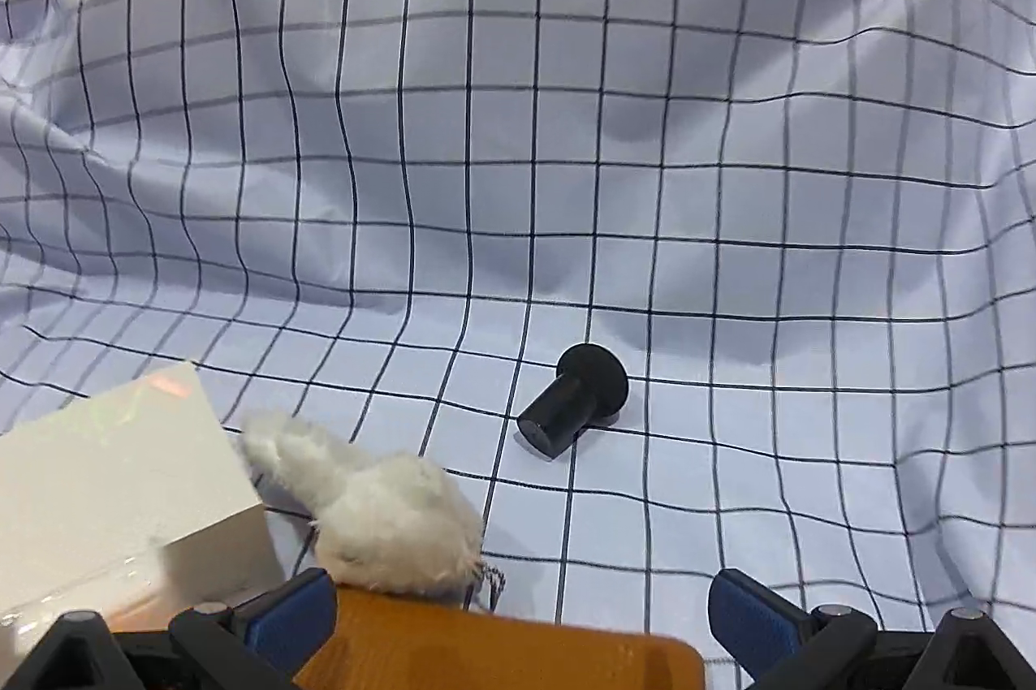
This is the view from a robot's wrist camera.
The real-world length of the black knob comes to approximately 5.9 cm.
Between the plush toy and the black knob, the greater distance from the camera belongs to the black knob.
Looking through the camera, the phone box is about 15.5 cm away.
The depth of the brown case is 18.4 cm.
